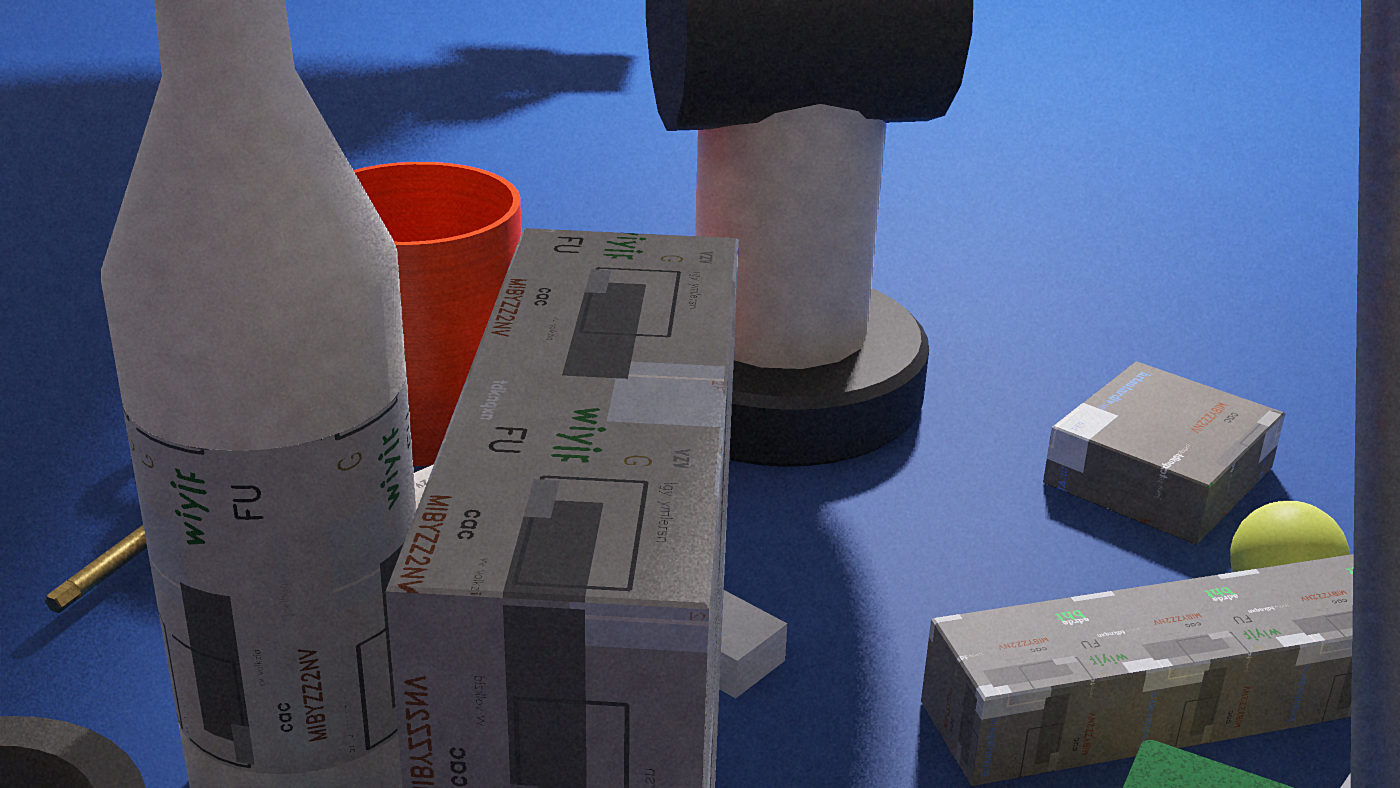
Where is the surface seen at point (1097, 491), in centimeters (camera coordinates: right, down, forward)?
(16.7, 4.1, 66.3)

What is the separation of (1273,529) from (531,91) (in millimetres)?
676

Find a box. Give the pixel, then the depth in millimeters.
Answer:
(1163, 450), 651 millimeters

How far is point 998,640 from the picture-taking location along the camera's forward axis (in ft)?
1.72

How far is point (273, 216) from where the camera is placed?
386 millimetres

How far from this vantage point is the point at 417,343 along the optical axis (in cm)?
65.0

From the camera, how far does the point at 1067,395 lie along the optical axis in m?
0.75

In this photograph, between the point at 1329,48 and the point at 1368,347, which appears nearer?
the point at 1368,347

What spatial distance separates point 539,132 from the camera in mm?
1040

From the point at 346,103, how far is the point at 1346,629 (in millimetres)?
766

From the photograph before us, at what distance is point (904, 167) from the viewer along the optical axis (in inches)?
39.50

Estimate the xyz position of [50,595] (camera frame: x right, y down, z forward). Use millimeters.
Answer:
(-234, 73, 568)

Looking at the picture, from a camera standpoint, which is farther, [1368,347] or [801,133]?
[801,133]

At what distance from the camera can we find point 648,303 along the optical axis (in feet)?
1.24

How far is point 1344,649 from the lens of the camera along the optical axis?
533 millimetres

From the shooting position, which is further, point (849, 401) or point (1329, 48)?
point (1329, 48)

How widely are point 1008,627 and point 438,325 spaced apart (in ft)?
0.87

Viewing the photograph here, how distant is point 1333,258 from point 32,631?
2.312 ft
